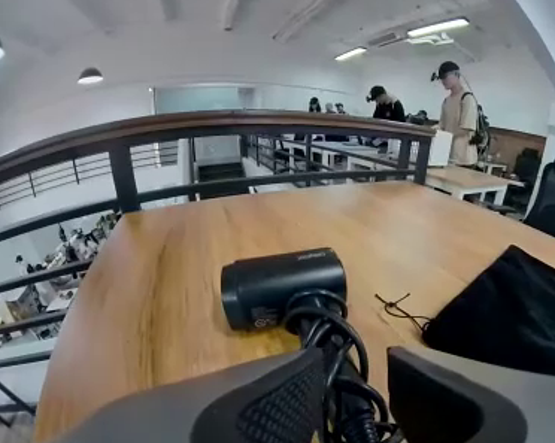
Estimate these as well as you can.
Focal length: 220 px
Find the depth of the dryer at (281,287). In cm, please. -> 19.5 cm
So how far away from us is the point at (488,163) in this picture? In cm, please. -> 273.2 cm
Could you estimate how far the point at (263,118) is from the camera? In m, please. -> 0.709 m
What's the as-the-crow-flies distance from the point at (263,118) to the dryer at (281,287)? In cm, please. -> 64.3 cm
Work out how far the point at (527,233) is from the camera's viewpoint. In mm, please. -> 343 mm
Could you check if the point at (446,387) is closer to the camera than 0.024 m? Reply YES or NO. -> NO
